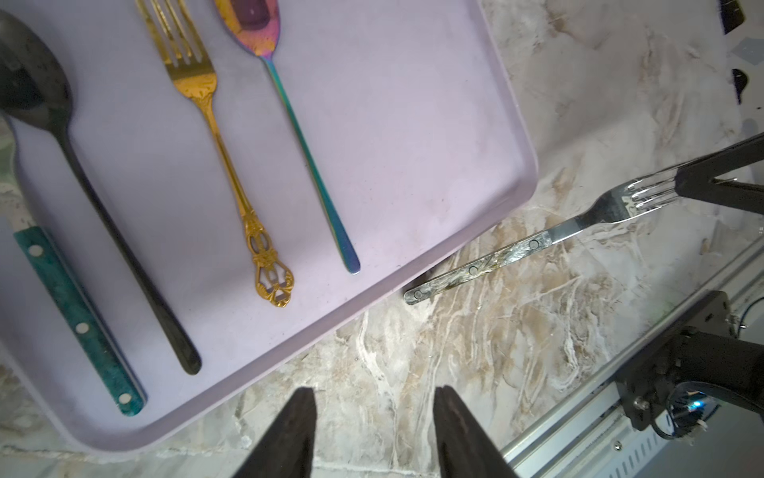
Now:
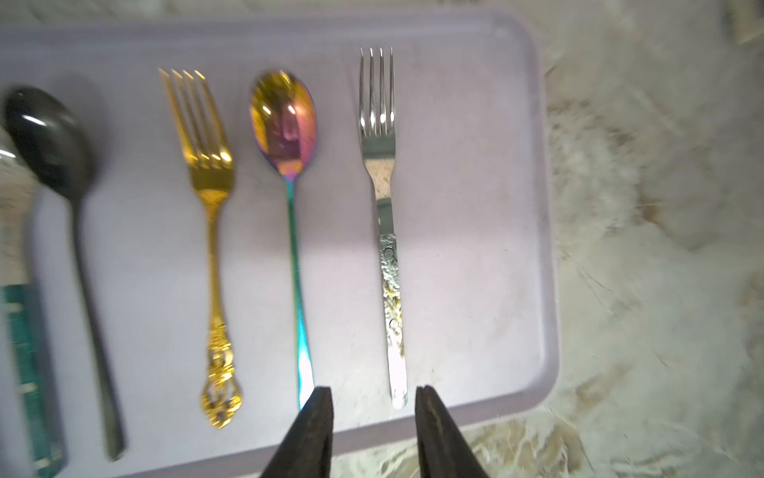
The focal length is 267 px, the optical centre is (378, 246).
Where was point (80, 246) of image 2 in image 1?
[82, 177]
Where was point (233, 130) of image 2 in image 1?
[199, 23]
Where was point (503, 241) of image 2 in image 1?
[462, 74]
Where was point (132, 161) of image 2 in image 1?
[105, 77]
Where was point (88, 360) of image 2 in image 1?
[133, 288]
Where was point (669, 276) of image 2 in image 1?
[587, 73]
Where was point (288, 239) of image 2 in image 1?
[285, 118]
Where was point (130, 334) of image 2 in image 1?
[166, 250]
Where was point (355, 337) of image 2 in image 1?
[371, 190]
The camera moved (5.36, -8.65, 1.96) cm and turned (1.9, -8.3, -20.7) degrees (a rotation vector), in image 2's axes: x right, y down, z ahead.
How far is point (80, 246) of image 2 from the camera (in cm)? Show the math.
Same point in image 1: (82, 177)
Lens distortion: small
Corrected for the turn = (82, 177) rotated by (-1.9, 8.3, 20.7) degrees = (193, 114)
Parallax in y = 114 - 246 = -132 px
Pixels from centre = 114 - 246 = -132 px
Depth = (focal length · move down - pixels from centre · move ahead) / parallax = (267 · (-8.65) - (-132) · 1.96) / (-132) = (-2309.55 - (-258.72)) / (-132) = -2050.83 / (-132) = 15.5 cm
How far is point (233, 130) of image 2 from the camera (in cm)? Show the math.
Same point in image 1: (199, 23)
Lens distortion: small, but non-square pixels can throw off triangulation
Depth by eye ≈ 16.6 cm
